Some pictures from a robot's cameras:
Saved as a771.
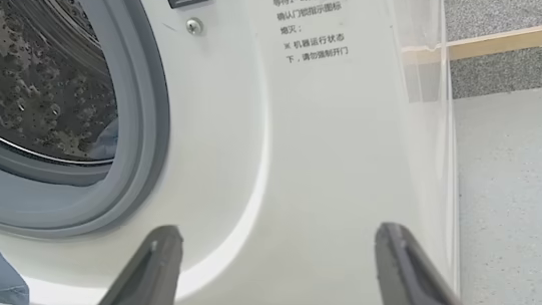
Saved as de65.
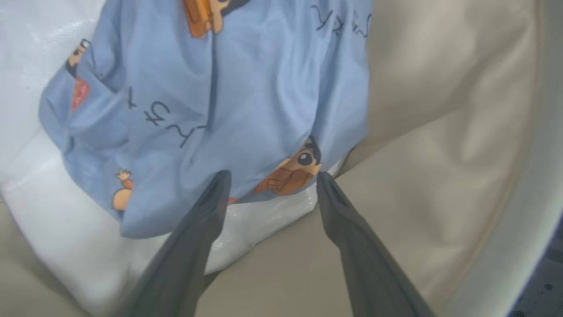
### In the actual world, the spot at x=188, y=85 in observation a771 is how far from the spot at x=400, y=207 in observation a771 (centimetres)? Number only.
14

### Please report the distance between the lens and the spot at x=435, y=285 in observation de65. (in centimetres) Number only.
10

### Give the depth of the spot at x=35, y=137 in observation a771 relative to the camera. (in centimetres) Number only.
49

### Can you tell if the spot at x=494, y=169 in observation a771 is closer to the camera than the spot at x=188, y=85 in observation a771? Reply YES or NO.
NO

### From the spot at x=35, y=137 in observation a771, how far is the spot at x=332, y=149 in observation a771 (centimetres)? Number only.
35

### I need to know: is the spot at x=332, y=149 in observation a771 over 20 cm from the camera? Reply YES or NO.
YES

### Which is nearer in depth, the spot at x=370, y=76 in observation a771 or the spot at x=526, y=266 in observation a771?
spot at x=370, y=76 in observation a771

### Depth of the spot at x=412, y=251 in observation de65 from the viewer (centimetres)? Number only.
12

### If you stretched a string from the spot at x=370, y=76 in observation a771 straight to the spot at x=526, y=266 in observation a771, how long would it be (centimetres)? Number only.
50

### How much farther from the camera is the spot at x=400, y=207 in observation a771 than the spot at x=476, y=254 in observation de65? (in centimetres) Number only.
18

